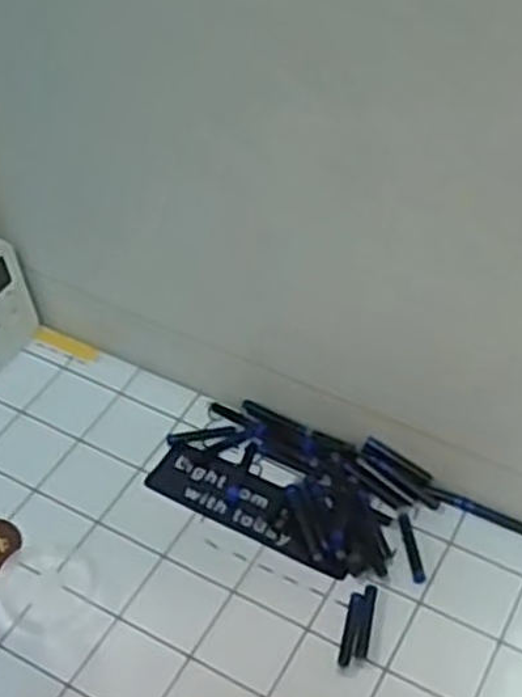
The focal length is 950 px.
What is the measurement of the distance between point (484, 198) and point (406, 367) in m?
0.123

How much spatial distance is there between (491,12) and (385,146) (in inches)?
3.29

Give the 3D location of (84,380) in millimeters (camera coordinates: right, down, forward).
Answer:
(-124, 23, 665)

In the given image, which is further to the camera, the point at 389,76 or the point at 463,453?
the point at 463,453

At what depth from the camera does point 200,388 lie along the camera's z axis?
658 millimetres

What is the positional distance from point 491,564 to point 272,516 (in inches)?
5.29

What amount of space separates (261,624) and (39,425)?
20.8cm

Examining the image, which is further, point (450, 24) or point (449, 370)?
point (449, 370)

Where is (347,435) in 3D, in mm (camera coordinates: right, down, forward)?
(55, 56, 613)

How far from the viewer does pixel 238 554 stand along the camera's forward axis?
1.861 feet

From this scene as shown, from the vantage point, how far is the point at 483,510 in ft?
1.971

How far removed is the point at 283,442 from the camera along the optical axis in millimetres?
618

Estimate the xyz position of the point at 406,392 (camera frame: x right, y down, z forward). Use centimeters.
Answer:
(8.7, 2.7, 57.9)

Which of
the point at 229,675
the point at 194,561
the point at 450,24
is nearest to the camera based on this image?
the point at 450,24

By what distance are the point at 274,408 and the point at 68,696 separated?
23.0cm

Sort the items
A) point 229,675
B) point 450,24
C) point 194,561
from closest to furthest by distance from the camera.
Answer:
point 450,24
point 229,675
point 194,561

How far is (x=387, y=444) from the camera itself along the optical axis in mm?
608

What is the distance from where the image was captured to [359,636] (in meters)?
0.530

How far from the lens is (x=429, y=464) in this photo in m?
0.603

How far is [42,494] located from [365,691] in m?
0.231

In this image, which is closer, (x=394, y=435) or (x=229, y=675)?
(x=229, y=675)

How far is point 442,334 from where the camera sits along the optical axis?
546mm

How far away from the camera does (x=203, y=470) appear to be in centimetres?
61.1
